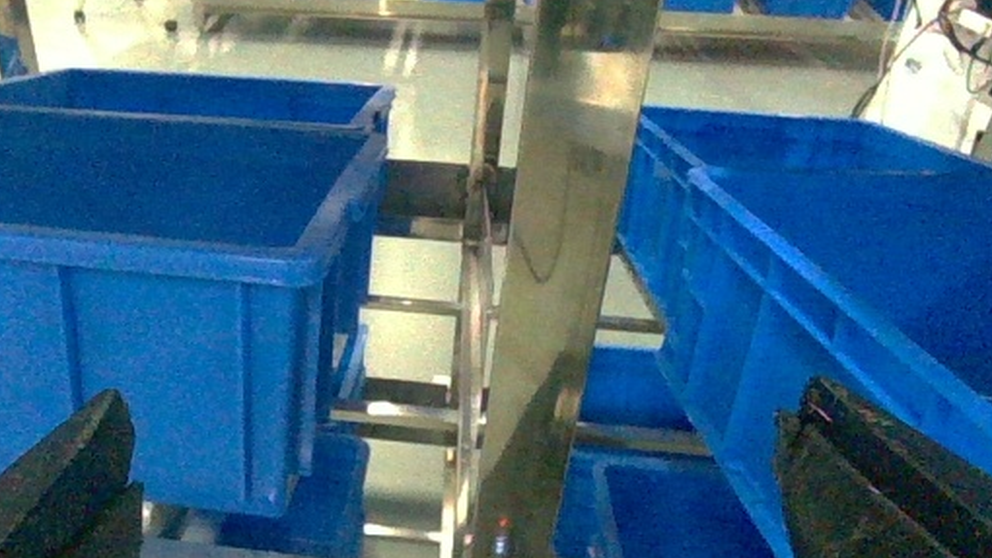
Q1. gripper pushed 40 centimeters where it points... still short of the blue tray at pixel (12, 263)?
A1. no

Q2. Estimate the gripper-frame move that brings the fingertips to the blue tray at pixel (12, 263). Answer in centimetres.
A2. Move 20.9 centimeters to the left, 15.3 centimeters down and 27.9 centimeters forward.

